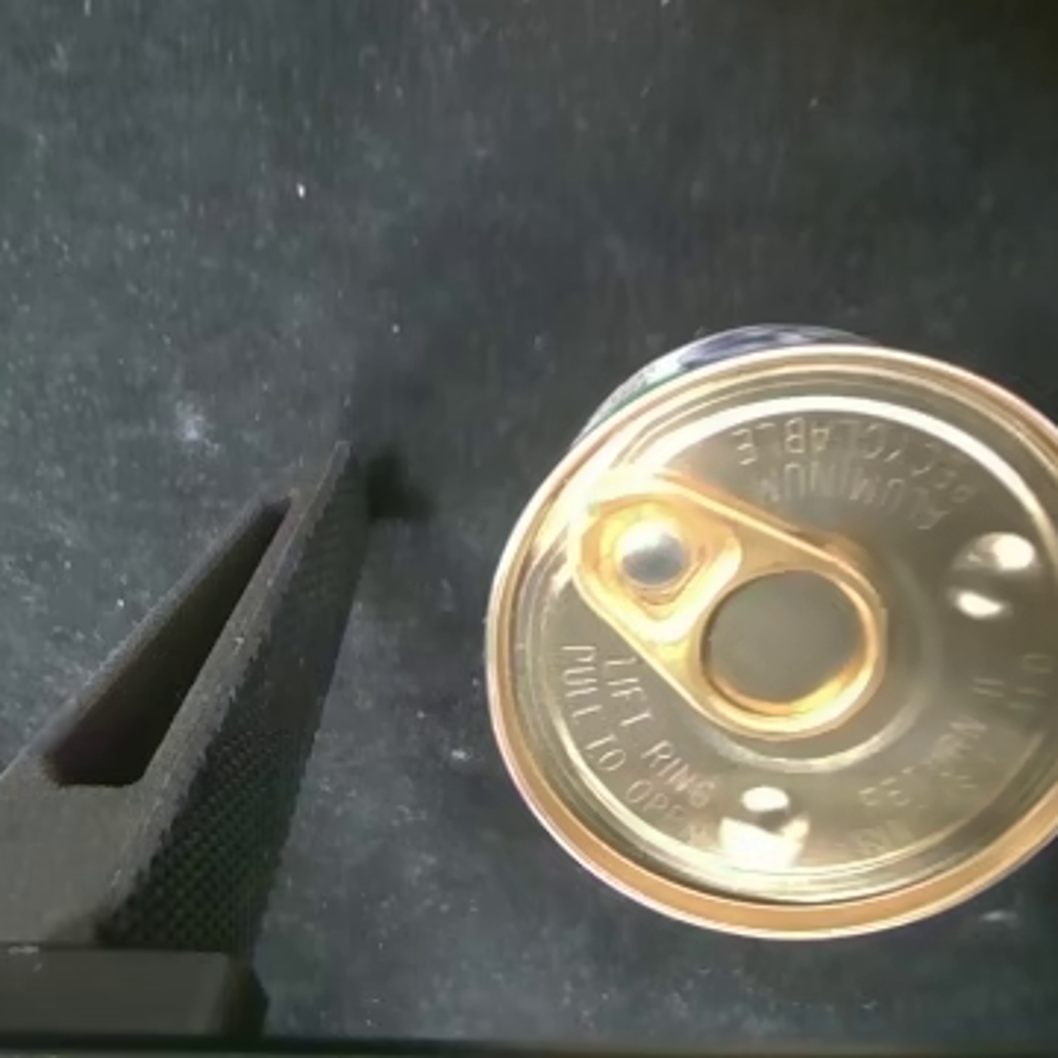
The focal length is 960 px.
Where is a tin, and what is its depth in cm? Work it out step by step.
Location: (815, 612)
Edges: (717, 927), (909, 353)
Apparent size = sqrt((909 - 717)^2 + (927 - 353)^2) = 605 px
Physical size: about 6.3 cm
Distance from the camera = focal length * physical size / apparent size = 960 * 6.3 / 605 = 10.0 cm
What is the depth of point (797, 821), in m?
0.101
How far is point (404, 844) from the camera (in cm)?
14.7
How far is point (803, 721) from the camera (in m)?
0.098
